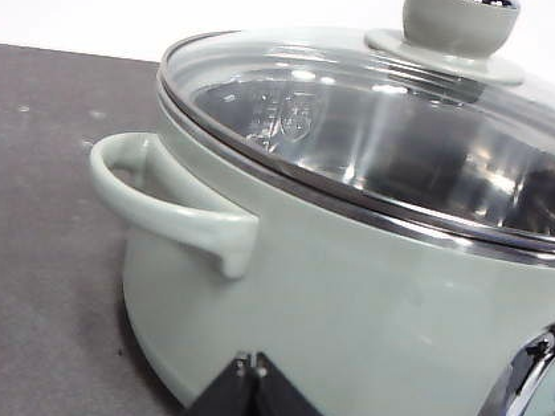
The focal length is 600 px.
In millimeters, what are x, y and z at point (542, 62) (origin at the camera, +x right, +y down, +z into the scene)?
(401, -219, 956)

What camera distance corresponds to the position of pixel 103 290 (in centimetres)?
34.3

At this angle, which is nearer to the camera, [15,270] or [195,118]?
[195,118]

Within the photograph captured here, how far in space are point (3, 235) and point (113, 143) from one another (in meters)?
0.177

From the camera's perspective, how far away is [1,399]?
0.262 metres

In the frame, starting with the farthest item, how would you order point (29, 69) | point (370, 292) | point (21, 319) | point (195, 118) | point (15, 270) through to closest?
point (29, 69) → point (15, 270) → point (21, 319) → point (195, 118) → point (370, 292)

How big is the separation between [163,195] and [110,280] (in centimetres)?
14.1

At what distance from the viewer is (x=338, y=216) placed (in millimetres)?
193

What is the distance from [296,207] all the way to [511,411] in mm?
106

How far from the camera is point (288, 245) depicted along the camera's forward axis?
0.669 ft

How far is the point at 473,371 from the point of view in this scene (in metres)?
0.206

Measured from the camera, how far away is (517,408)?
213mm

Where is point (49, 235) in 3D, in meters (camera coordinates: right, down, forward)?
(-0.146, 0.017, 0.380)

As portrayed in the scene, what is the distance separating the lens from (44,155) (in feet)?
1.549

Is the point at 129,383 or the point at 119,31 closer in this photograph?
the point at 129,383

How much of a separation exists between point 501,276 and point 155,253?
134 millimetres

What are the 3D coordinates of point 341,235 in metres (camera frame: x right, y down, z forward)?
(0.021, 0.009, 0.195)

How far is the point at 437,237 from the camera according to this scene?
18.9 centimetres

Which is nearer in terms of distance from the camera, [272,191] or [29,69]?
[272,191]

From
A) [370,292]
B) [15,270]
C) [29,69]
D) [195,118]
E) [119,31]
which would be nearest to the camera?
[370,292]

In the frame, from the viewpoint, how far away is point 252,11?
0.779m

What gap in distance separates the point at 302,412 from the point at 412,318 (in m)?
0.108

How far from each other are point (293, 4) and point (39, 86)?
35.0 cm
